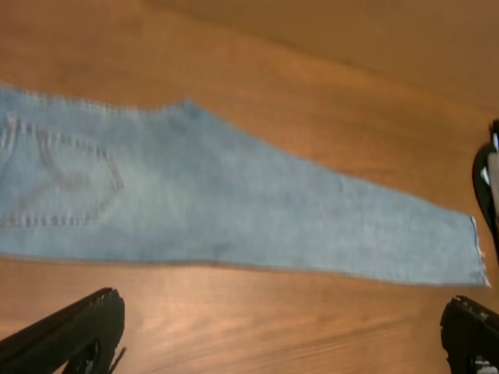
- Measured only along the gripper's pointing direction, how far away from the fingertips is the denim at (93, 182) (centimeters)? Answer in JSON.
- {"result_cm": 33.4}
- Before grasping the denim at (93, 182), should you move the gripper right? Answer in JSON.
- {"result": false}
- Is the pocket at (49, 185) at a distance of less than 60 centimeters from the tips of the gripper fingers? Answer in JSON.
- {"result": true}
